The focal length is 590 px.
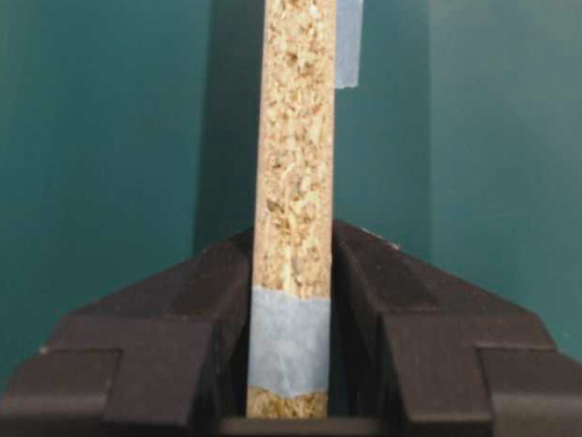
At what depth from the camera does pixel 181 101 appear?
19.1 centimetres

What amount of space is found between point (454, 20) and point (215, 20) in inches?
2.97

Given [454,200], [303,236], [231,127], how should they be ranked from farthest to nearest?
[231,127]
[454,200]
[303,236]

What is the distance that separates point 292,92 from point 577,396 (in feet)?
0.265

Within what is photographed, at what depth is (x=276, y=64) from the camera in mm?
128

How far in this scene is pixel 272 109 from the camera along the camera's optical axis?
126 millimetres

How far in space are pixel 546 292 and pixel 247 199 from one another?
0.085 metres

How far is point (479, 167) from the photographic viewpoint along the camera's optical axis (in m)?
0.155

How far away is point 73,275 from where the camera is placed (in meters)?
0.193

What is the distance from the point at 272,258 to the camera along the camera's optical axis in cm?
12.0

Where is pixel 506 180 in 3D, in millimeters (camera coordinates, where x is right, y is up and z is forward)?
(55, 10, 152)

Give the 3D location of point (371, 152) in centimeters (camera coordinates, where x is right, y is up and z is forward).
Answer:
(2.2, 1.8, 16.5)

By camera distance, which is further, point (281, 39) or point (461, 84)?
point (461, 84)

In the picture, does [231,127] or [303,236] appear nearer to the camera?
[303,236]

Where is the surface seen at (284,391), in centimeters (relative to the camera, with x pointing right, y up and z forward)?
(-0.1, -3.3, 11.5)

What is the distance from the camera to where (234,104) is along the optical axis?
0.183 metres

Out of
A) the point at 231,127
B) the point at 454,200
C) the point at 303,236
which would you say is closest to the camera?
the point at 303,236

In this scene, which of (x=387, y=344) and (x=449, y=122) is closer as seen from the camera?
(x=387, y=344)

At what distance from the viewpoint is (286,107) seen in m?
0.126

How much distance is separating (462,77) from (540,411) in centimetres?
11.1

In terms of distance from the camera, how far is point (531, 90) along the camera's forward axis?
6.07 inches

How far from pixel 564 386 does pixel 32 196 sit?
0.184m

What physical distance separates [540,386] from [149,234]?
137 millimetres
